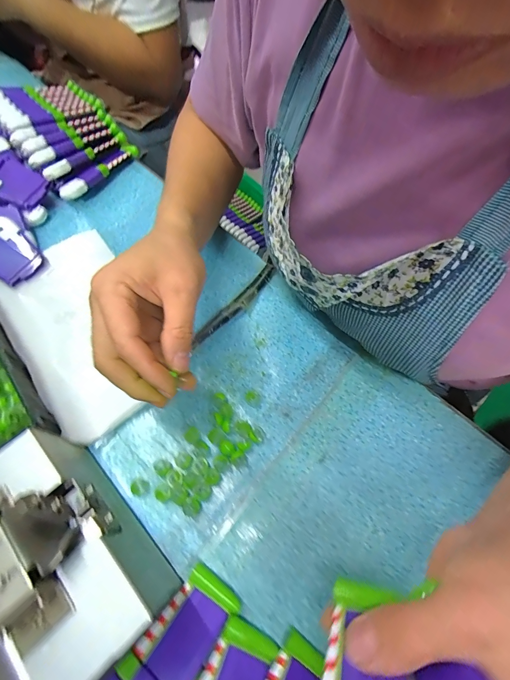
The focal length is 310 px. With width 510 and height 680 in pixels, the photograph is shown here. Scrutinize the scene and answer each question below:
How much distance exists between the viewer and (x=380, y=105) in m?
0.165

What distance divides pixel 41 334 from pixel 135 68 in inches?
23.87

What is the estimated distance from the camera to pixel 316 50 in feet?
0.588

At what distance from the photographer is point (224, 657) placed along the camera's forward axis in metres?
0.188

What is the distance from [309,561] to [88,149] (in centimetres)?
49.8

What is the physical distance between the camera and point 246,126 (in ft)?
0.908

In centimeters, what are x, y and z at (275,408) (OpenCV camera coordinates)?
(1.8, 6.0, 27.3)

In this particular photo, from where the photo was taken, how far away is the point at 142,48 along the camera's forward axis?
613mm

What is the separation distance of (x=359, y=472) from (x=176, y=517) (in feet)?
0.483

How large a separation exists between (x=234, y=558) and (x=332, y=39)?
1.082 feet

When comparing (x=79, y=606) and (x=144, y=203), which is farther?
(x=144, y=203)

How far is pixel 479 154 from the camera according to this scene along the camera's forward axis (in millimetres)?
146

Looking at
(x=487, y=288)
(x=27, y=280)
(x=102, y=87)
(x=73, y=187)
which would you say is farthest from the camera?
(x=102, y=87)

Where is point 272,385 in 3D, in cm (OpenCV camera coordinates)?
(1.5, 4.1, 28.3)

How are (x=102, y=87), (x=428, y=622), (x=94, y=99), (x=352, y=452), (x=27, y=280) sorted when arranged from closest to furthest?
(x=428, y=622)
(x=352, y=452)
(x=27, y=280)
(x=94, y=99)
(x=102, y=87)

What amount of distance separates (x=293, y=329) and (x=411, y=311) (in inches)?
4.69

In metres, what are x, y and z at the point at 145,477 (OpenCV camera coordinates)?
(-0.086, 0.108, 0.246)

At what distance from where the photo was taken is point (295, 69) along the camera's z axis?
190mm

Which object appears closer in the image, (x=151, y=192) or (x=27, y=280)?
(x=27, y=280)

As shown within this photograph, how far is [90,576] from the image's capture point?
6.01 inches

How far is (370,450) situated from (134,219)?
0.355 m

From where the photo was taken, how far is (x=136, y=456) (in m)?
0.253

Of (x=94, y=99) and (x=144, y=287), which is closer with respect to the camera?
(x=144, y=287)
